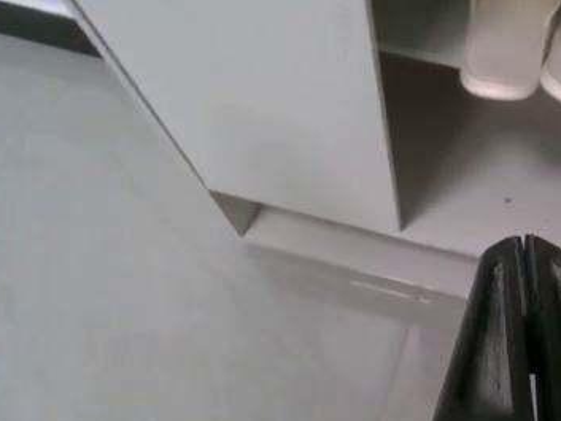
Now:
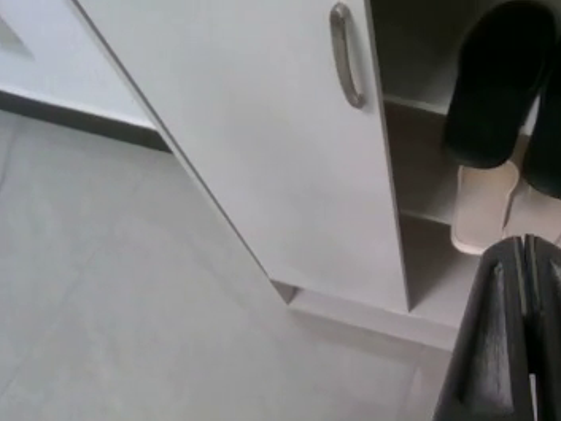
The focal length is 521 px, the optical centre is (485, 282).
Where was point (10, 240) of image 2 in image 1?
out of view
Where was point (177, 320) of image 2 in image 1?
[100, 256]
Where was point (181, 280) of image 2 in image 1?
[110, 209]
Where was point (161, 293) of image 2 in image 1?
[82, 224]
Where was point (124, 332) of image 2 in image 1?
[31, 272]
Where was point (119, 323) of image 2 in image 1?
[26, 260]
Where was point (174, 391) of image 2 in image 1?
[89, 343]
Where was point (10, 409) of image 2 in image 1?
out of view
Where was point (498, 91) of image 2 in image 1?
out of view
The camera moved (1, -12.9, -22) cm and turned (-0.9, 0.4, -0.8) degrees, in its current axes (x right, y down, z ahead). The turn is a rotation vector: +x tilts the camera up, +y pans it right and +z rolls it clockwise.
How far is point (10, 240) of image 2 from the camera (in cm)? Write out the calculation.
Same point in image 1: out of view, so can't triangulate
Depth by eye ~ 104.0 cm
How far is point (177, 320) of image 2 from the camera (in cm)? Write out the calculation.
Same point in image 1: (100, 256)
Lens distortion: small
Corrected for the turn = (100, 256) rotated by (0.9, -0.4, 0.8) degrees = (94, 242)
Disparity in x = 94 - 177 = -83 px
Pixels from centre = 94 - 485 = -391 px
Depth = (focal length * move right - pixels from centre * move ahead) / disparity = (521 * 1 - (-391) * (-22)) / (-83) = (521 - 8602) / (-83) = -8081 / (-83) = 97.4 cm
